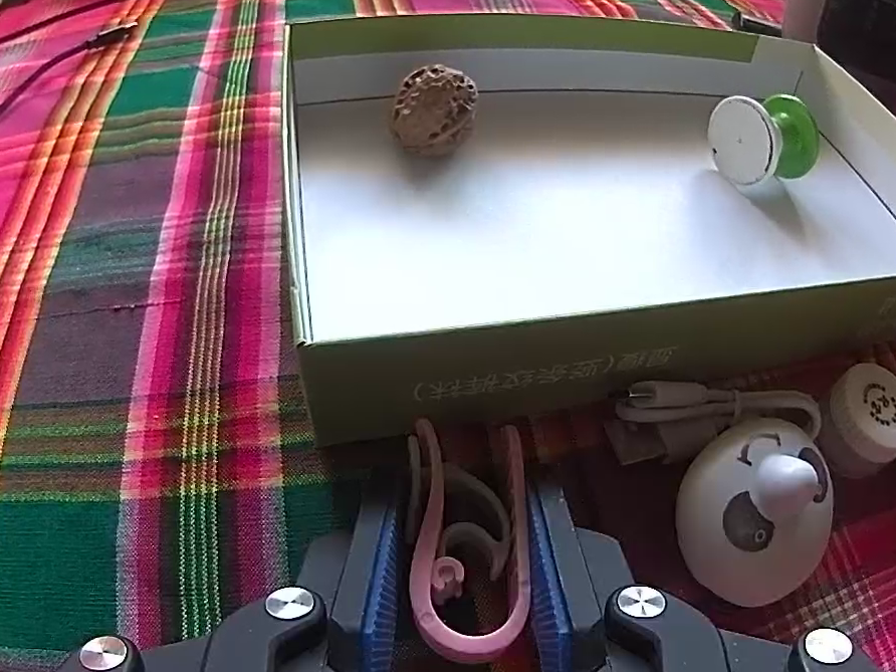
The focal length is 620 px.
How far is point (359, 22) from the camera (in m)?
0.20
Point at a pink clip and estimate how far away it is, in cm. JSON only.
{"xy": [451, 643], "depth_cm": 9.9}
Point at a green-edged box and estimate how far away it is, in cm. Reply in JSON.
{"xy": [580, 253], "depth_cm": 17.9}
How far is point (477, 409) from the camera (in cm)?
13.5
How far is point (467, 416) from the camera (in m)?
0.14
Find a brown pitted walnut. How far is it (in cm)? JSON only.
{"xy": [435, 103], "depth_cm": 18.4}
